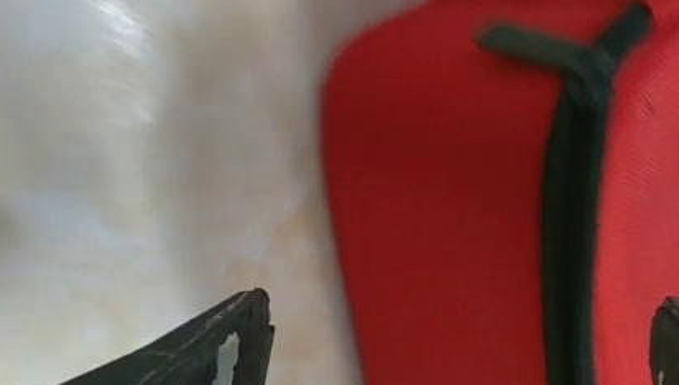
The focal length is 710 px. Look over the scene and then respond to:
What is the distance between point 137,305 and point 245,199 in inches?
1.59

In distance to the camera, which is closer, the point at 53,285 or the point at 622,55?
the point at 622,55

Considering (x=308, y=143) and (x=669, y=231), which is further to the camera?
(x=308, y=143)

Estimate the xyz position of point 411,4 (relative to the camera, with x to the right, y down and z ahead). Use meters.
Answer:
(0.024, -0.061, 0.231)

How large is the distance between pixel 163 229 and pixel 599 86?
0.380ft

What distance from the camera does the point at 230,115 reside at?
7.91 inches

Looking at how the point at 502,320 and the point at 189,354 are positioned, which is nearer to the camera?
the point at 189,354

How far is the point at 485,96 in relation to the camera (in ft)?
0.544

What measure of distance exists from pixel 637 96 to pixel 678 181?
0.040 meters

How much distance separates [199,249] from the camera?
0.664ft

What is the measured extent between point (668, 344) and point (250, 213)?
0.123m

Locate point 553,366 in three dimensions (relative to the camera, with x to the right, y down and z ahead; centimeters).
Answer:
(5.3, 4.3, 17.0)

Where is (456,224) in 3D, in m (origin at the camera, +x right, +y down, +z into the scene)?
(0.030, 0.008, 0.178)

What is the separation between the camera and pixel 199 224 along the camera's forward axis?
0.201 m

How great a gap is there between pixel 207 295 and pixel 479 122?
0.092 metres

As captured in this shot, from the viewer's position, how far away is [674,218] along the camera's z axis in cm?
19.0

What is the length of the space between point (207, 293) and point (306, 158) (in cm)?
4.9

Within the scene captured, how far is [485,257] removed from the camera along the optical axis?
174 millimetres

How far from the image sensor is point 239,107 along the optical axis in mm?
202

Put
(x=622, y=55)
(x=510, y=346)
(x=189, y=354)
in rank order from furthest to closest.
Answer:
(x=510, y=346) → (x=622, y=55) → (x=189, y=354)

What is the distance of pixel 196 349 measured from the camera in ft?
0.376

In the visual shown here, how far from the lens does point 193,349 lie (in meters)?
0.114

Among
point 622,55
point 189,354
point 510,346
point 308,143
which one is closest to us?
point 189,354
